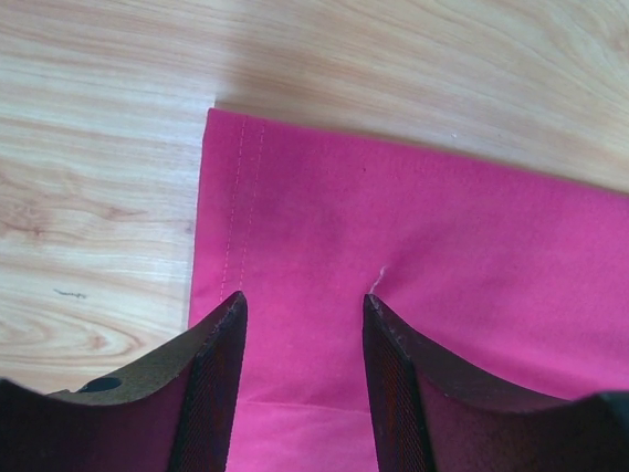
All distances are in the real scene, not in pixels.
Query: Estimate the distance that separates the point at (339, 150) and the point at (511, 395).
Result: roughly 11.2 cm
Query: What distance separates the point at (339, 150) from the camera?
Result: roughly 16.0 cm
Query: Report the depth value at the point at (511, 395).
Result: roughly 6.5 cm
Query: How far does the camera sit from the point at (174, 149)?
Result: roughly 16.0 cm
